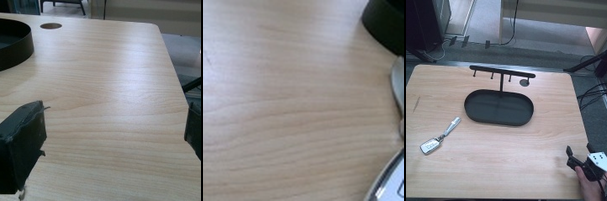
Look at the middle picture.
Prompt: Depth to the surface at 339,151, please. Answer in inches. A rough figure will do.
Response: 8 inches

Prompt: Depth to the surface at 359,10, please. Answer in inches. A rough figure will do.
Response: 16 inches

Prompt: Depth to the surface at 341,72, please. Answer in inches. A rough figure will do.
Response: 11 inches

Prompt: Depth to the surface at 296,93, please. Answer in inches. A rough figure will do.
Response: 9 inches

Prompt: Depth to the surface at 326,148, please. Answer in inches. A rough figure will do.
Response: 8 inches

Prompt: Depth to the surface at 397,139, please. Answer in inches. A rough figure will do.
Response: 9 inches

